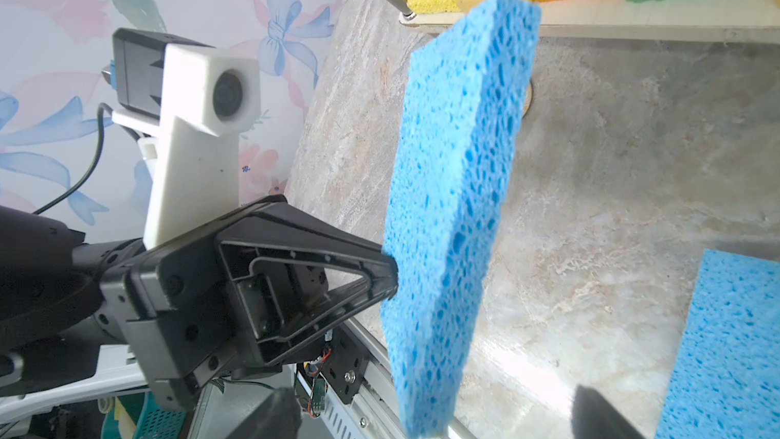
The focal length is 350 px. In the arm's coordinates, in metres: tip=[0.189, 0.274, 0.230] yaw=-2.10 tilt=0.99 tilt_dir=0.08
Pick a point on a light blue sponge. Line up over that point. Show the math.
Light blue sponge: pixel (458, 200)
Going straight down, the gripper lands at: (623, 350)
Gap right in the image ~ 0.007 m (measured in the arm's xy plane; from this camera angle, the point appears left of the landing spot)
Gap up in the image ~ 0.055 m
Image right, in the arm's axes = (cos(yaw), sin(yaw)) = (cos(-2.10), sin(-2.10)) = (-0.505, -0.863)
Image up, in the arm's axes = (-sin(yaw), cos(yaw)) = (0.863, -0.505)
Move = gap right * image right + gap up * image up = 0.007 * (-0.505, -0.863) + 0.055 * (0.863, -0.505) = (0.044, -0.034) m
Target = tip + move = (0.189, 0.274) + (0.044, -0.034) = (0.233, 0.240) m
Length of the move = sqrt(0.044**2 + (-0.034)**2) = 0.056 m
Lined up to begin with (within 0.02 m)? 0.056 >= 0.02, so no
